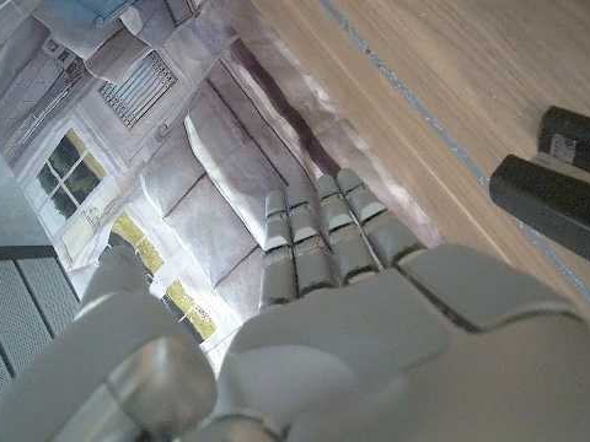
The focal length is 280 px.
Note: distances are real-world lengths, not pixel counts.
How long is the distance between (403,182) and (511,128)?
1.079 feet

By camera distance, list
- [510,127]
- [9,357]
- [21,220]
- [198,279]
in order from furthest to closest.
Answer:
[21,220], [9,357], [198,279], [510,127]

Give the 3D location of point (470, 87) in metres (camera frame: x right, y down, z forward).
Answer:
(0.140, -0.098, 0.223)

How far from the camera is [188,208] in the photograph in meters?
0.601

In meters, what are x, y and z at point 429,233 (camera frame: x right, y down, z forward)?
(0.273, 0.024, 0.559)

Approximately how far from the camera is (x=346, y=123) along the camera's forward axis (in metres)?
0.596

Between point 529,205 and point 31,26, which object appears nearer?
point 529,205

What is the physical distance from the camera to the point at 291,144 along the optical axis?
589 mm

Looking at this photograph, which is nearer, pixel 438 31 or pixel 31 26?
pixel 438 31

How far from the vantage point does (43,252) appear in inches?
59.13

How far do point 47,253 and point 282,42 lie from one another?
66.91 inches

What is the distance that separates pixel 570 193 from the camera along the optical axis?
0.147 m

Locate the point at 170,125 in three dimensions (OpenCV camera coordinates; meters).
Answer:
(-0.313, -0.219, 0.692)

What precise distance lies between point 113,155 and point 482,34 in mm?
823

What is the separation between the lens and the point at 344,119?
59.7cm

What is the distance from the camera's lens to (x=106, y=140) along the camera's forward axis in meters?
0.739

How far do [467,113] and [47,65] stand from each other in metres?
1.034

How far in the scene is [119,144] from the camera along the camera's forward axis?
2.409 ft

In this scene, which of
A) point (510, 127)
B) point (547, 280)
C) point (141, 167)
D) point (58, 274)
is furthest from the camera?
point (58, 274)

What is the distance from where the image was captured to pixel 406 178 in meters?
0.511

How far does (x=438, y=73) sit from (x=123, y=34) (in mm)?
830

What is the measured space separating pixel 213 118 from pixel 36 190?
1.937 ft

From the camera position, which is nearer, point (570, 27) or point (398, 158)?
point (570, 27)
